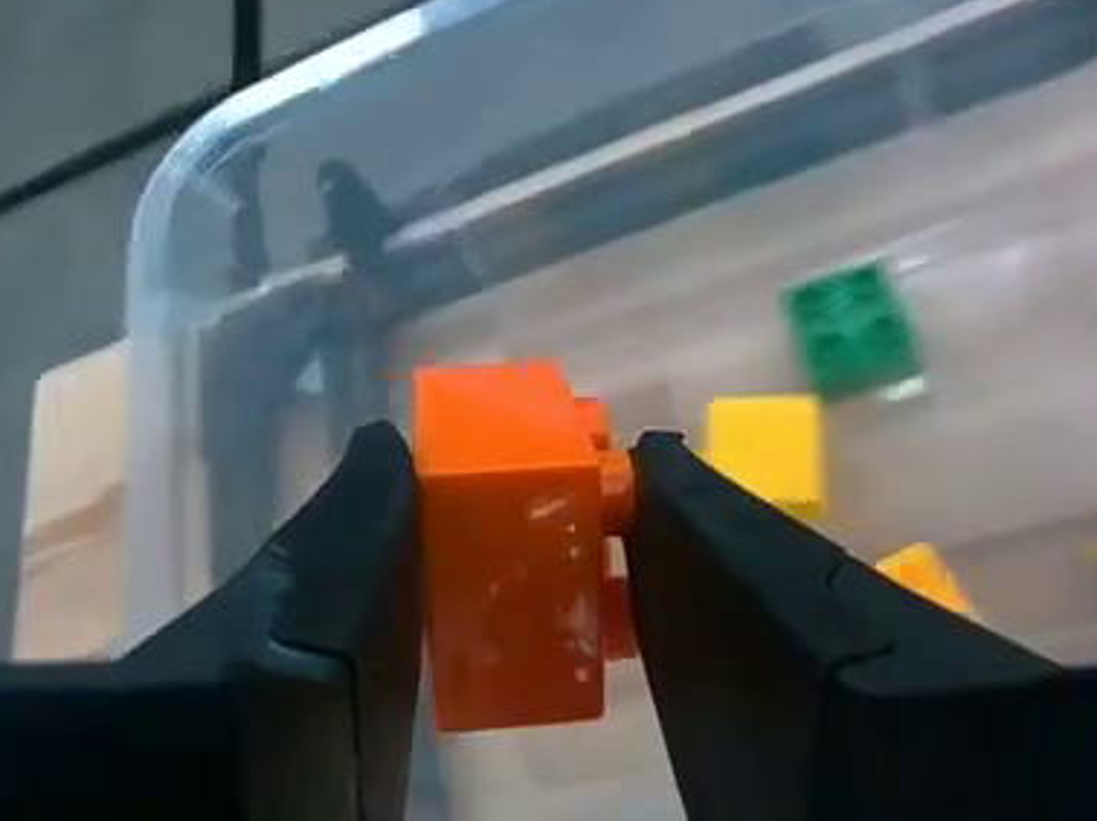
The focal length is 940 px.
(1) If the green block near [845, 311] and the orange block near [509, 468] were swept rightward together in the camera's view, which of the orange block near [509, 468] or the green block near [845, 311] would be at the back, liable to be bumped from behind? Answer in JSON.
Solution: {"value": "the orange block"}
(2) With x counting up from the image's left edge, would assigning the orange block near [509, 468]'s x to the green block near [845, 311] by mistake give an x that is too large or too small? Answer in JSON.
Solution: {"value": "too small"}
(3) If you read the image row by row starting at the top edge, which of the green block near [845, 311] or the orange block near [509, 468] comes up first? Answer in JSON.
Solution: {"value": "the green block"}
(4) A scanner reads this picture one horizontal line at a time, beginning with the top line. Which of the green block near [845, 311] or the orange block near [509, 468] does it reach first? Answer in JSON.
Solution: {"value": "the green block"}
